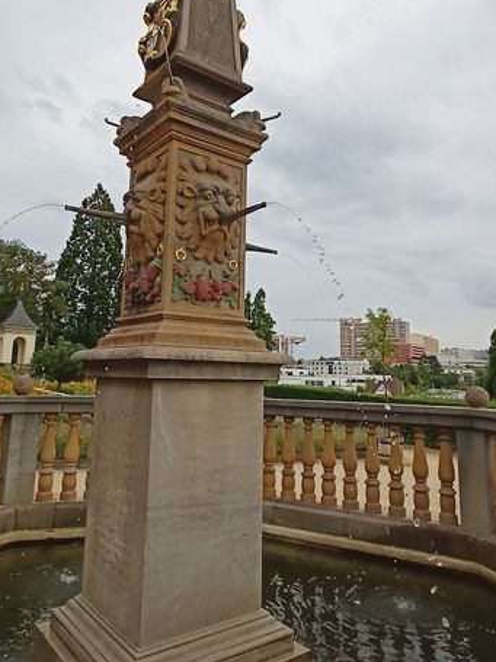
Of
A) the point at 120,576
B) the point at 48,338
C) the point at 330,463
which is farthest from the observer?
the point at 48,338

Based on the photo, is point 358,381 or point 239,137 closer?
point 239,137

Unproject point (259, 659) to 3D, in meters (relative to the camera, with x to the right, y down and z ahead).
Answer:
(0.05, 1.55, 2.63)

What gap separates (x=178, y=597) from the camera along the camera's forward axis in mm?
2533

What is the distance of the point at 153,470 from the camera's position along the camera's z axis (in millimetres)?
2451

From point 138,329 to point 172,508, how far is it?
0.92 meters

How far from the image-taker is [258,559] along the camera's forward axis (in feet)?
9.35

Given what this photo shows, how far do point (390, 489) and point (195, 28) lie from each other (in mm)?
4222

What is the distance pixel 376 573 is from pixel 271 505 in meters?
1.21

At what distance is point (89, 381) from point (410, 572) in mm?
18350

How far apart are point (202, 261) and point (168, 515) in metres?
1.32

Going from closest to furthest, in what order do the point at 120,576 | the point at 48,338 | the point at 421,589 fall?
the point at 120,576 < the point at 421,589 < the point at 48,338

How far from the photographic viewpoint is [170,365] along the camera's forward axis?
2.49 meters

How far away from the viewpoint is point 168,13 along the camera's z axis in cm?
298

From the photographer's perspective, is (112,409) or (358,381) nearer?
(112,409)

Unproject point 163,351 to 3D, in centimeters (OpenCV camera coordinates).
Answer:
(-40, 9, 246)

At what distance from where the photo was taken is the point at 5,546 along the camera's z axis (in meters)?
4.87

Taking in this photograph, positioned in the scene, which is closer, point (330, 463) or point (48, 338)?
point (330, 463)

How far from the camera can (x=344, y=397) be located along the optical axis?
18.7 metres

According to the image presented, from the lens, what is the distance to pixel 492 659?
3277mm

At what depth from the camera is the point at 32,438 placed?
5189 mm

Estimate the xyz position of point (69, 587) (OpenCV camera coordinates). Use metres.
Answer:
(-1.38, 1.94, 4.16)

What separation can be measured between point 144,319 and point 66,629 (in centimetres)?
159
